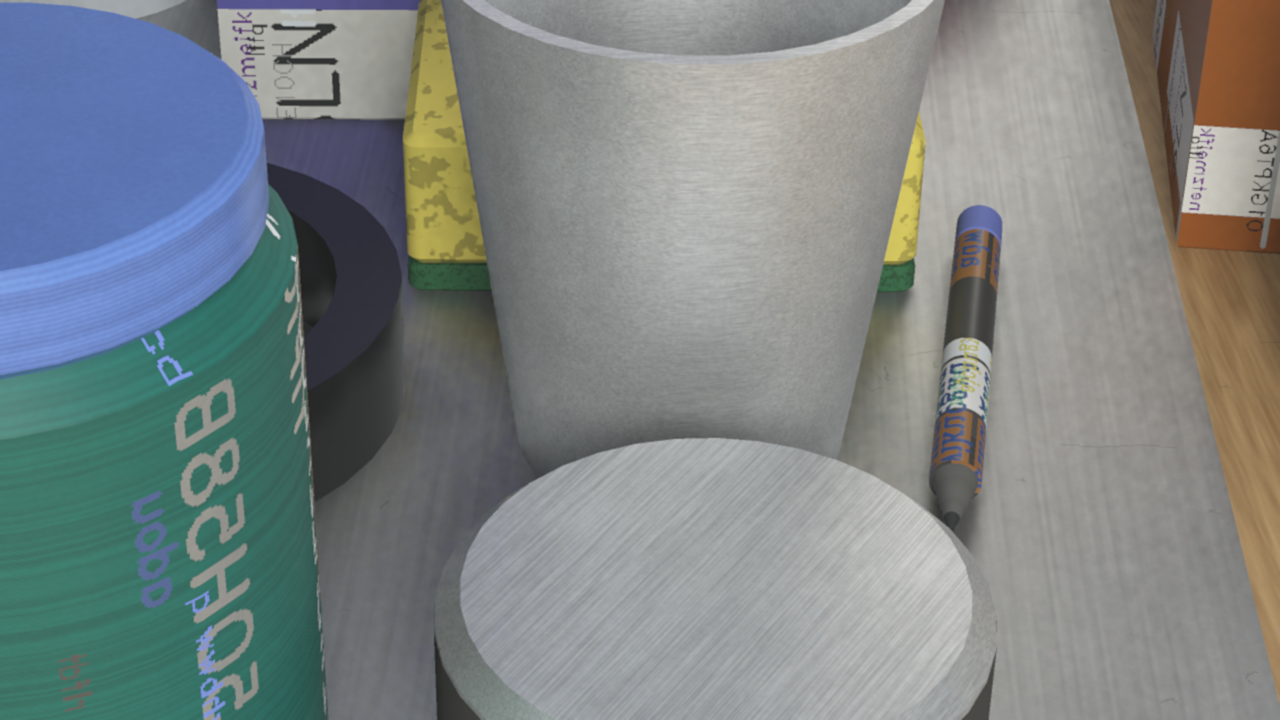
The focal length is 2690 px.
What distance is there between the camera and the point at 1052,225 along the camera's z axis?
1.850ft

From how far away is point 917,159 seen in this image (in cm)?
52.3

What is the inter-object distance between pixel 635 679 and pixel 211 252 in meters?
0.095

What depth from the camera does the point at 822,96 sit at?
42.0 centimetres

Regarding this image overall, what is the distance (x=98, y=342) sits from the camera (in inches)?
12.80

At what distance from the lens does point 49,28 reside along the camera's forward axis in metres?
0.369

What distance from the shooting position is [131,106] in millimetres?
350

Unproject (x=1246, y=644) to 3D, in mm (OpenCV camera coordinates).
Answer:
(101, 48, 450)

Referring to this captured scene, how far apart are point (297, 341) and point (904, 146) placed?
0.131 metres

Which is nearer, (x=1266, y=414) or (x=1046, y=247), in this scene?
(x=1266, y=414)

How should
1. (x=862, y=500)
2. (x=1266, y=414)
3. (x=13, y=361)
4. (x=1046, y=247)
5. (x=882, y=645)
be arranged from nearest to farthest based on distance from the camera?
(x=13, y=361)
(x=882, y=645)
(x=862, y=500)
(x=1266, y=414)
(x=1046, y=247)

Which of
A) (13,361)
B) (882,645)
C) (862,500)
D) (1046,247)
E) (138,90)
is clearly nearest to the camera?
(13,361)

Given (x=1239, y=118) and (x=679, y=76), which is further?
(x=1239, y=118)

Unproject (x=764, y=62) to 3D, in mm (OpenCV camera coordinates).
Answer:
(19, -45, 411)

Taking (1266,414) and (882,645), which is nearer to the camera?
(882,645)

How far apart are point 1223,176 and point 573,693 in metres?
0.226

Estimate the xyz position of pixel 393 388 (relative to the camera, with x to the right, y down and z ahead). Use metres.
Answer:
(-0.045, 0.005, 0.495)

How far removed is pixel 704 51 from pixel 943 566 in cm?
12.7

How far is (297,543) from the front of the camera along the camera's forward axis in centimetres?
37.0

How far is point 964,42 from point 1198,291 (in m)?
0.113

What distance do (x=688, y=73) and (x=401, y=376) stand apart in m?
0.114

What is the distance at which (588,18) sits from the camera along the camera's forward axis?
1.600 feet

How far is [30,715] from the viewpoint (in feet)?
1.135
